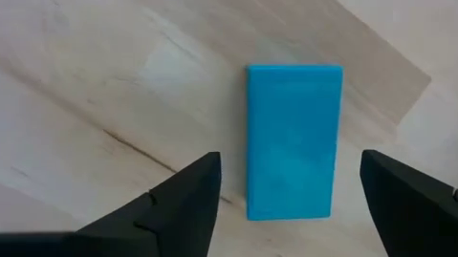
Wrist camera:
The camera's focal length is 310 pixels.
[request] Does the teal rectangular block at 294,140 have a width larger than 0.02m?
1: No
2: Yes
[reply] 2
